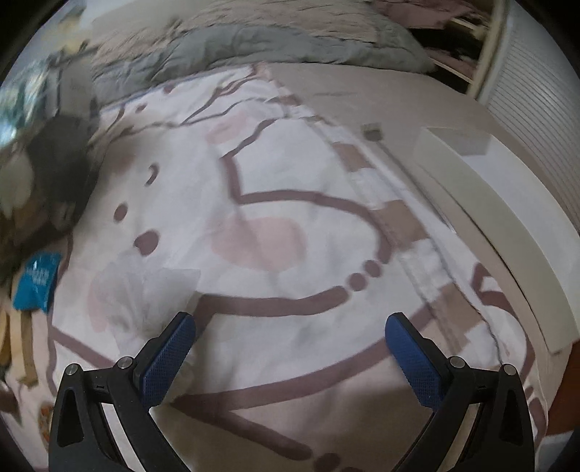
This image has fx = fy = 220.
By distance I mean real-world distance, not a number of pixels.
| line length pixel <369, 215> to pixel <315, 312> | 7.9 cm. |
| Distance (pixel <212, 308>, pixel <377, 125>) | 30.7 cm. |
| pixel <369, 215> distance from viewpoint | 15.2 cm. |
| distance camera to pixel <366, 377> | 10.1 cm. |
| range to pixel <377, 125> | 26.8 cm. |
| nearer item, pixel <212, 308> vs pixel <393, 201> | Pixel <212, 308>. |
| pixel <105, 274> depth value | 12.6 cm. |
